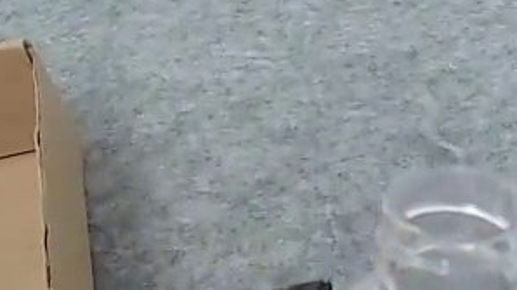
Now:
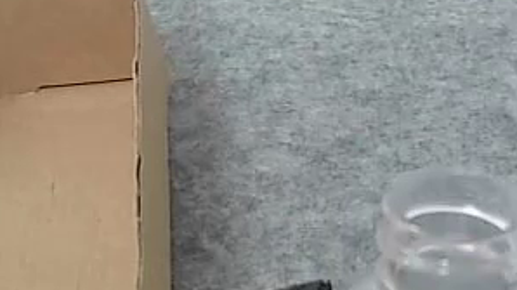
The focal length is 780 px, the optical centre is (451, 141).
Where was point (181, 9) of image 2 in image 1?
[90, 72]
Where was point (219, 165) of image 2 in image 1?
[140, 223]
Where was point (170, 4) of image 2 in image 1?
[79, 68]
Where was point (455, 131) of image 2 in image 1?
[373, 157]
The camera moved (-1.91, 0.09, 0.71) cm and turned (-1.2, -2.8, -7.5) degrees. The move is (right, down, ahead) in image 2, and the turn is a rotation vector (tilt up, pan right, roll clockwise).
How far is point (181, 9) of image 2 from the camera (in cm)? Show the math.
Match in image 1: (90, 72)
Lens distortion: small
Corrected for the turn = (90, 72) rotated by (1.2, 2.8, 7.5) degrees = (147, 14)
Disparity in x = 147 − 181 = -34 px
Pixels from centre = 147 − 451 = -304 px
Depth = (focal length × move right − pixels from centre × move ahead) ÷ disparity = (780 × (-1.91) − (-304) × 0.71) ÷ (-34) = (-1489.8 − (-215.84)) ÷ (-34) = -1273.96 ÷ (-34) = 37.5 cm
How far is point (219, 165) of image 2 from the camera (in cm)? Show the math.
Match in image 1: (140, 223)
Lens distortion: small
Corrected for the turn = (140, 223) rotated by (1.2, 2.8, 7.5) degrees = (177, 167)
Disparity in x = 177 − 219 = -42 px
Pixels from centre = 177 − 451 = -274 px
Depth = (focal length × move right − pixels from centre × move ahead) ÷ disparity = (780 × (-1.91) − (-274) × 0.71) ÷ (-42) = (-1489.8 − (-194.54)) ÷ (-42) = -1295.26 ÷ (-42) = 30.8 cm
